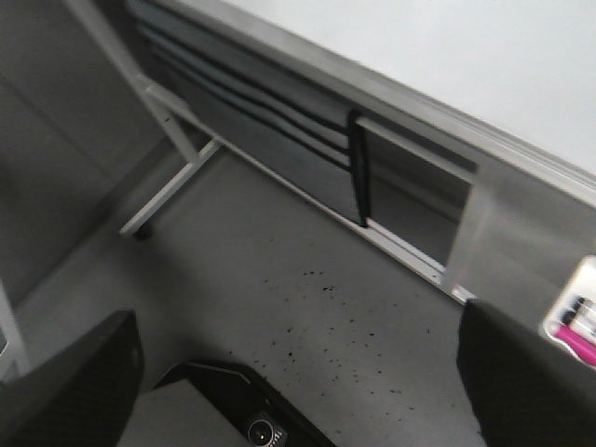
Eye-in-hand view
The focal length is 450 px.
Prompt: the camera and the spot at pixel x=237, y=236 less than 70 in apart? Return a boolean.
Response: true

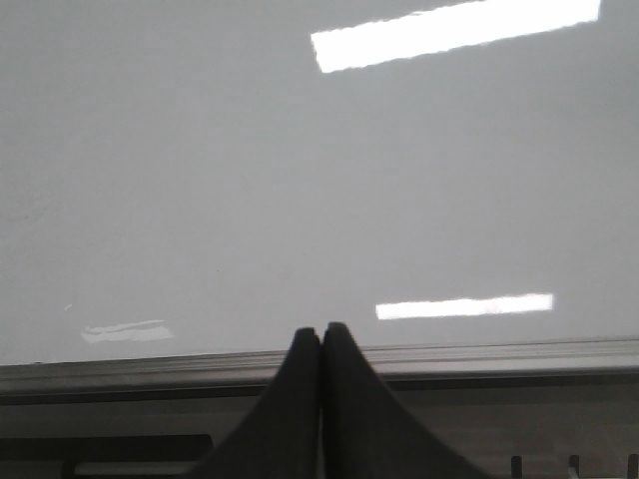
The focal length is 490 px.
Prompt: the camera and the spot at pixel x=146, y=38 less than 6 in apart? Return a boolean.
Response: false

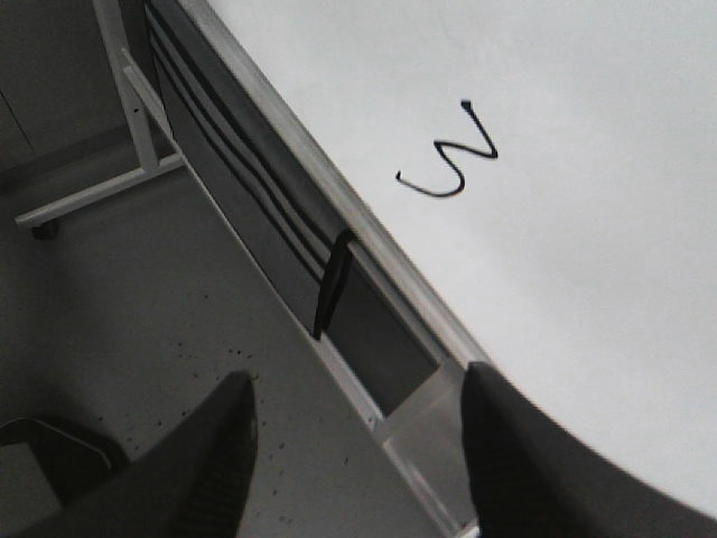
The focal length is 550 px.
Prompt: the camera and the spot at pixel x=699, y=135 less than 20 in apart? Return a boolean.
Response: true

